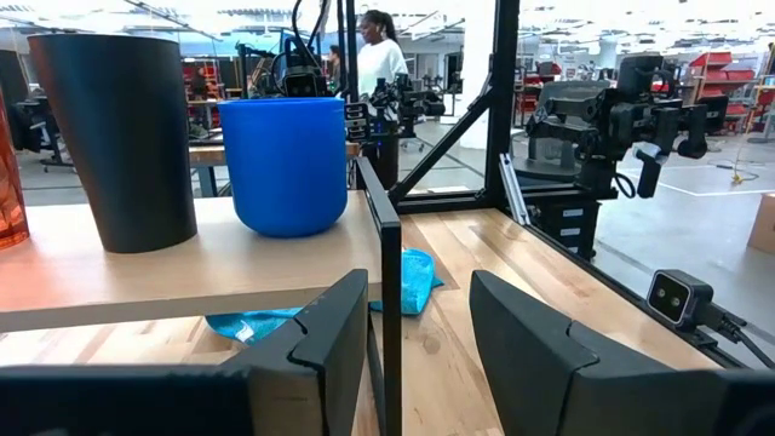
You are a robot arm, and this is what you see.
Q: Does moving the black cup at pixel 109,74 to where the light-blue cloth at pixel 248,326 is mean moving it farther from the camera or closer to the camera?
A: Farther
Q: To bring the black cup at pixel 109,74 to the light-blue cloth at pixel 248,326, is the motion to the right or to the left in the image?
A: Right
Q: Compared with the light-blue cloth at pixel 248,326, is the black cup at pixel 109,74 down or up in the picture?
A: Up
